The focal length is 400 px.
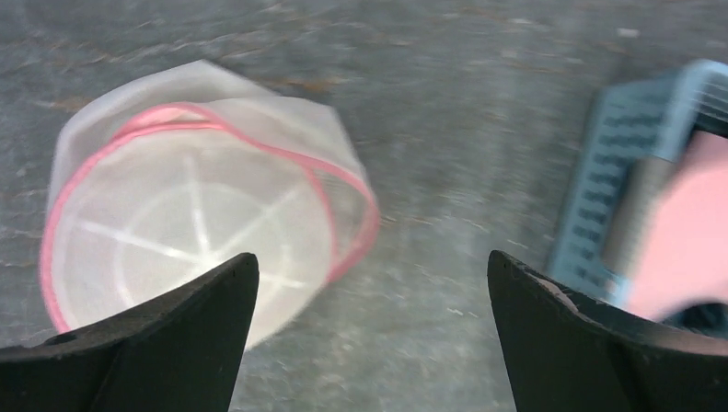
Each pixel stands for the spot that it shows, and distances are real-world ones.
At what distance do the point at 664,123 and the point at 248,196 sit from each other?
26.1 cm

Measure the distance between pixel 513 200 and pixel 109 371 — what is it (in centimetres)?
30.3

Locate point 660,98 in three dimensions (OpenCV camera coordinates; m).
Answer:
(0.194, -0.070, 0.253)

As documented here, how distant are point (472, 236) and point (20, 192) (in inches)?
11.90

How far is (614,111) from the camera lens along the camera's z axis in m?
0.296

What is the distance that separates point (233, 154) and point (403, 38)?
0.466 feet

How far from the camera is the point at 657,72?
329 millimetres

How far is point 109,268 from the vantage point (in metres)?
0.209

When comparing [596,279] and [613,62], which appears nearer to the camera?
[596,279]

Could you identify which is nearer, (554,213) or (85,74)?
(85,74)

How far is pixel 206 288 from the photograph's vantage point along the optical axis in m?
0.105

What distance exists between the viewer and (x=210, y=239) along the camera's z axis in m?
0.221

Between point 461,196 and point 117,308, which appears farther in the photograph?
point 461,196

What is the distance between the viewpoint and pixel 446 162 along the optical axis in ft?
0.983

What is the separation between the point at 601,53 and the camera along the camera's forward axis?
31.3cm

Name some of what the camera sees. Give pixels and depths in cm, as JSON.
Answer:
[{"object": "laundry bag", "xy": [191, 235], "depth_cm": 21.8}]

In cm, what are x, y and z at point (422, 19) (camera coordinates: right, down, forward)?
(4.1, -13.0, 27.6)

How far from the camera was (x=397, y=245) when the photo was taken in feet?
0.993
